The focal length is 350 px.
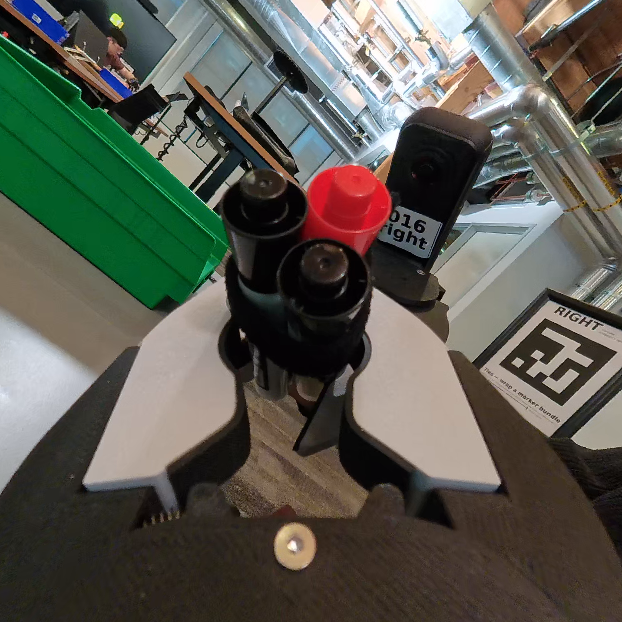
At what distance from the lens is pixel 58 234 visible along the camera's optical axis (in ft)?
1.07

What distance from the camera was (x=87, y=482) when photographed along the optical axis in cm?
6.1

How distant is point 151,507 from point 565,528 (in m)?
0.07

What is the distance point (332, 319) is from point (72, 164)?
1.140ft

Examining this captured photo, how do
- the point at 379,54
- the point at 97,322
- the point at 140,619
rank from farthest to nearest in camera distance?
1. the point at 379,54
2. the point at 97,322
3. the point at 140,619

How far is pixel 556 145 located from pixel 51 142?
289.3 cm

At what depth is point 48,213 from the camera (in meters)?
0.32

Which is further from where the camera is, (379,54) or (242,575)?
(379,54)

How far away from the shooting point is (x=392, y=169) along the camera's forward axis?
0.20 metres

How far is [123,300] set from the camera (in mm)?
331

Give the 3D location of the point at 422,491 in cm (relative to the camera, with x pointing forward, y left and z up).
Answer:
(6.4, -2.0, -3.3)

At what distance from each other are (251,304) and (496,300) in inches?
133.61

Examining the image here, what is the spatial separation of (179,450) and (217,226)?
49.9 centimetres

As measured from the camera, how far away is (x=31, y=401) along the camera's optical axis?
0.18m

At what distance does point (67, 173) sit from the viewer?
308 mm

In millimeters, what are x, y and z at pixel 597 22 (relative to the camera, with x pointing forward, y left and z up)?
(2508, -2018, 2032)

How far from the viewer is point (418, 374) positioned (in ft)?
0.28

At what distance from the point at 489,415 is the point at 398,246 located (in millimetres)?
167

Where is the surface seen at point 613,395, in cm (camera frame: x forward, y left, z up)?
(67.9, -56.9, -15.9)

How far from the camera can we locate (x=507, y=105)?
234.9 cm

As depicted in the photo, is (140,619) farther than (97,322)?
No

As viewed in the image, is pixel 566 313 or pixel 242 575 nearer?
pixel 242 575

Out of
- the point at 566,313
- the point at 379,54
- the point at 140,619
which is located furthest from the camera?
the point at 379,54
